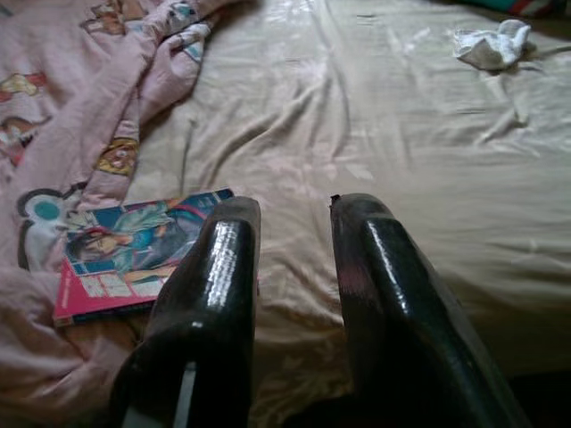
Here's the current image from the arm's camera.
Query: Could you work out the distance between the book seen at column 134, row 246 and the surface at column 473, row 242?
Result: 41.7 centimetres
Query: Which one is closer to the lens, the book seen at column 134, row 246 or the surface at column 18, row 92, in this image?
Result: The book seen at column 134, row 246
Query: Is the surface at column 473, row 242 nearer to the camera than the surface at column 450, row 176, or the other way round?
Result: The surface at column 473, row 242
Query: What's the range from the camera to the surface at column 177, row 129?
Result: 59.5 centimetres
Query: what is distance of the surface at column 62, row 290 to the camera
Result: 36.7 centimetres
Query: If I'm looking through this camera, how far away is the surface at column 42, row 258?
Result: 39.2 centimetres
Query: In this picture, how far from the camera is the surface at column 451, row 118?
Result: 62.5 centimetres
